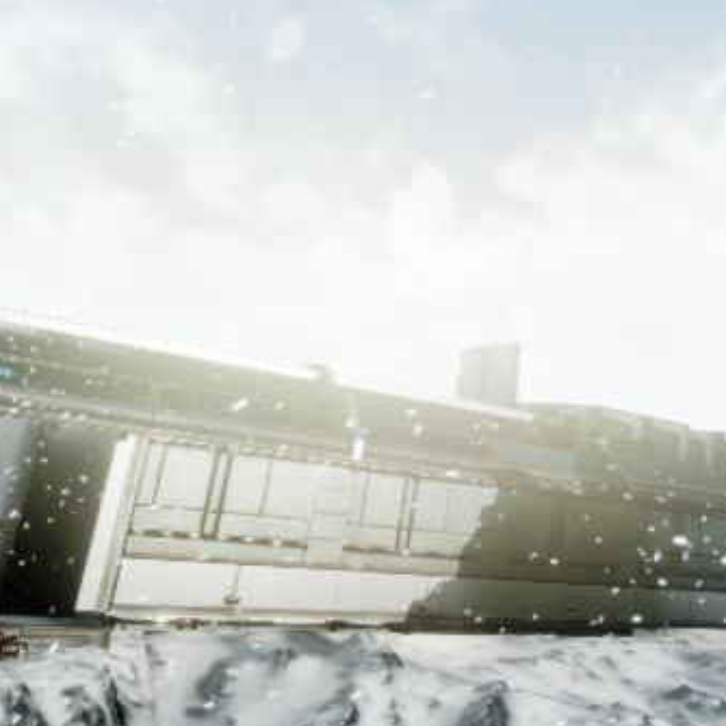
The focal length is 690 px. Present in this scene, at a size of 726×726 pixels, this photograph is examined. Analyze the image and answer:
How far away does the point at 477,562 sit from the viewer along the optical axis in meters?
14.1

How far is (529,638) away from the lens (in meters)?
14.3

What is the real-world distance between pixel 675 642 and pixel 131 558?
11.6 meters

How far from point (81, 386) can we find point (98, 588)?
7987mm

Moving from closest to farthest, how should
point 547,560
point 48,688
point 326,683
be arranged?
point 48,688, point 326,683, point 547,560

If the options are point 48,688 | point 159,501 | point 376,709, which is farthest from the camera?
point 159,501

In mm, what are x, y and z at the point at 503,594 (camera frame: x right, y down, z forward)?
(2944, 4628, 14283)

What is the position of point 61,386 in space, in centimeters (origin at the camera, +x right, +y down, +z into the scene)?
(-799, 55, 2022)

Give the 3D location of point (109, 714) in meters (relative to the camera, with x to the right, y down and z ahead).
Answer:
(-2.72, 3.85, 8.61)

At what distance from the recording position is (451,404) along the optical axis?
57.7ft

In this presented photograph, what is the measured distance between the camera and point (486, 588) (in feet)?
46.4

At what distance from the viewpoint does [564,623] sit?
14827mm

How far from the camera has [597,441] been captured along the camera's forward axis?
1766 cm

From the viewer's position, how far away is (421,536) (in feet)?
44.7

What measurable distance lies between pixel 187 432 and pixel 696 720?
9643mm

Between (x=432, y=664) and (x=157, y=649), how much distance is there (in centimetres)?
426

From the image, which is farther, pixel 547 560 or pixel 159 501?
pixel 547 560

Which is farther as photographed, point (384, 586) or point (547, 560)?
point (547, 560)

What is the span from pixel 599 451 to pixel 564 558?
3.98 metres

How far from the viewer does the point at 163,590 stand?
11.9m

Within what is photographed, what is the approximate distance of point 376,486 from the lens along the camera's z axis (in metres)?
13.3

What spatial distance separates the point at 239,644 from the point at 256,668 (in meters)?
1.47
